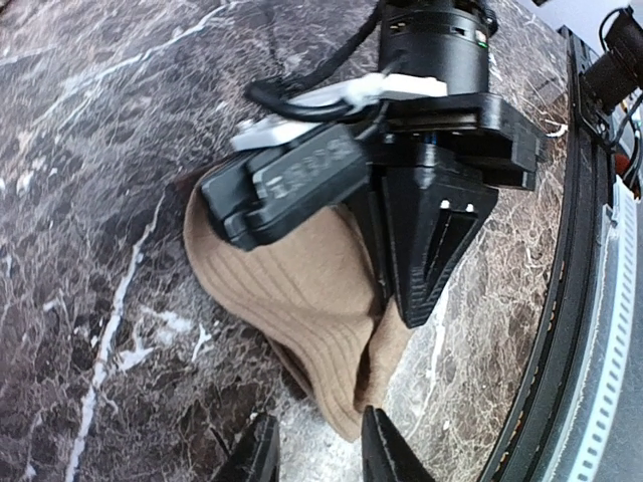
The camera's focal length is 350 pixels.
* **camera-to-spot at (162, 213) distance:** 17.3 centimeters
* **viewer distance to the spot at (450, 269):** 16.0 centimeters
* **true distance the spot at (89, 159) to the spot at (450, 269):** 21.1 centimeters
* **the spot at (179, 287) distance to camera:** 16.2 centimeters
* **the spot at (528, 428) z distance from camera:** 17.2 centimeters
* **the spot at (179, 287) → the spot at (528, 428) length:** 23.0 centimeters
